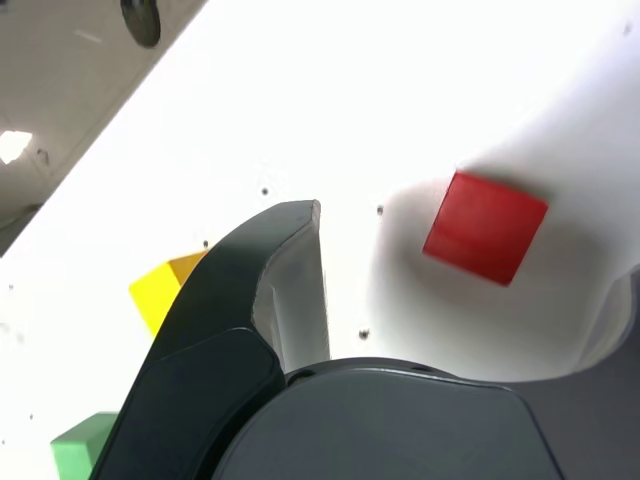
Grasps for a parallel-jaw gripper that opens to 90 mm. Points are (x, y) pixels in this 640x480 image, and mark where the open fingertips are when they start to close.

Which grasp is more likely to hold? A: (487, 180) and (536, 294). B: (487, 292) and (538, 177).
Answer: B

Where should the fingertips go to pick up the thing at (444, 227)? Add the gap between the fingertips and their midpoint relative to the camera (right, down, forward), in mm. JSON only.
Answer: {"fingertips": [[419, 202], [545, 249]], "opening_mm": 65, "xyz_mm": [83, -8, 198]}

